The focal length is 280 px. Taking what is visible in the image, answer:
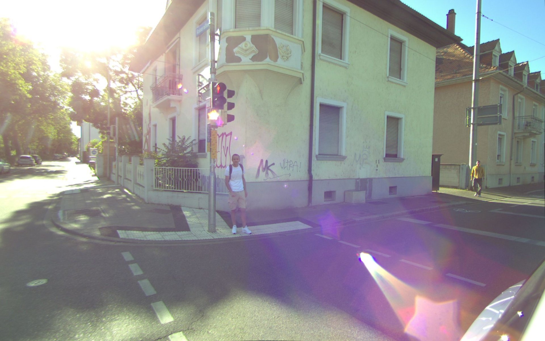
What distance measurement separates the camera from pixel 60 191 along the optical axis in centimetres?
1281

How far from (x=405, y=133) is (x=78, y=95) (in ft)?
70.2

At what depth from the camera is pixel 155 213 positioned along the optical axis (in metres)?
7.68

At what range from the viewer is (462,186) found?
55.6 ft

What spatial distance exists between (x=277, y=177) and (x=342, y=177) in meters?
2.94

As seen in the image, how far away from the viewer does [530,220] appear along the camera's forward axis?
27.1ft

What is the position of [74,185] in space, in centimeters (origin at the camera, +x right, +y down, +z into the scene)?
(-1062, 96, 1543)

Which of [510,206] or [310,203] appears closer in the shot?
[310,203]

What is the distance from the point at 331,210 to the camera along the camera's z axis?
859cm

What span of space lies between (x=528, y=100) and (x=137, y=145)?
33121mm

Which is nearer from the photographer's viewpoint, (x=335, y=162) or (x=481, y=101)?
(x=335, y=162)

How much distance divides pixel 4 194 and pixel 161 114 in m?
7.46

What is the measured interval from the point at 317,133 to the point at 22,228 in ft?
26.9

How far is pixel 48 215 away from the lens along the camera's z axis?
25.3 feet

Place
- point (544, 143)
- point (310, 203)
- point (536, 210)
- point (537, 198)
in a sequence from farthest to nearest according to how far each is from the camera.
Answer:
point (544, 143) > point (537, 198) > point (536, 210) > point (310, 203)

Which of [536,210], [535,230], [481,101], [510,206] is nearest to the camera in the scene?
[535,230]

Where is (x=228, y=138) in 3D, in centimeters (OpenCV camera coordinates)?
(-128, -88, 898)

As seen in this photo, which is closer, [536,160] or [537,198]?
[537,198]

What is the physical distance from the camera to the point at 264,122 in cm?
839

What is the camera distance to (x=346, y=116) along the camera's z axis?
10399 mm

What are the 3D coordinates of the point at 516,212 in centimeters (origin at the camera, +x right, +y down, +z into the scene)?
(829, 146, 942)

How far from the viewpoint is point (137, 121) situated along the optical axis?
21970 millimetres

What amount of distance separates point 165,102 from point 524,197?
18.4 m
